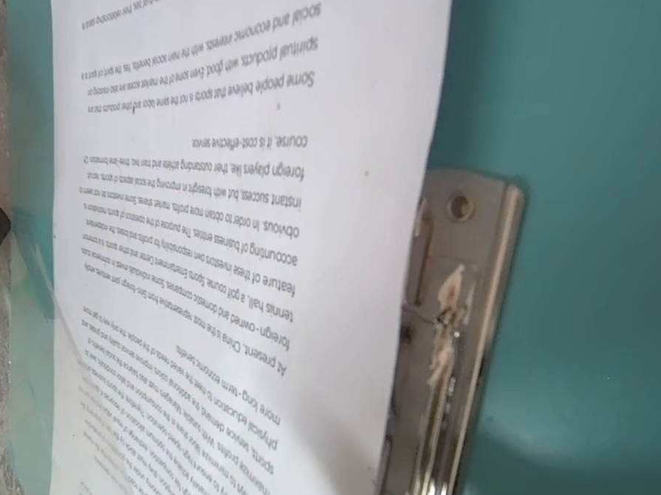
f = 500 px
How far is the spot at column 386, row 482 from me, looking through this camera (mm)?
around 110 mm
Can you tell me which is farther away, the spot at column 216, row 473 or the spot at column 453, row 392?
the spot at column 216, row 473
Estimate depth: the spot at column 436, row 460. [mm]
around 104 mm
